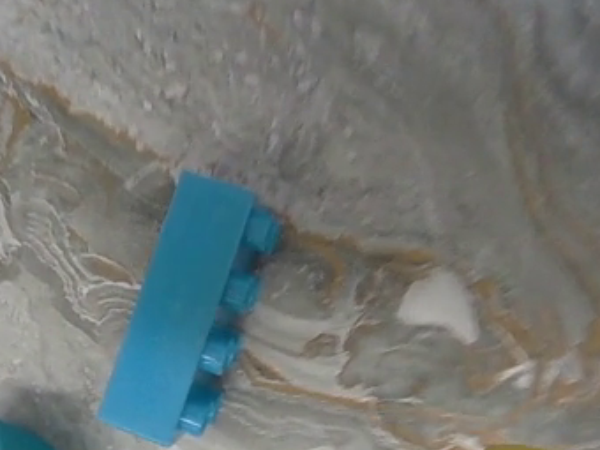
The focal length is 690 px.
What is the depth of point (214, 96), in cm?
20.1
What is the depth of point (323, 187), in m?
0.194
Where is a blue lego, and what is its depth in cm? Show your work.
Position in the image: (179, 350)
Edges: (148, 437), (237, 186)
Span in the image = sqrt((237 - 148)^2 + (437 - 186)^2) = 266 px
Physical span ≈ 6.3 cm
Distance = focal length * physical span / span in the image = 690 * 6.3 / 266 = 16.3 cm
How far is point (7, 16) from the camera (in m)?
0.212
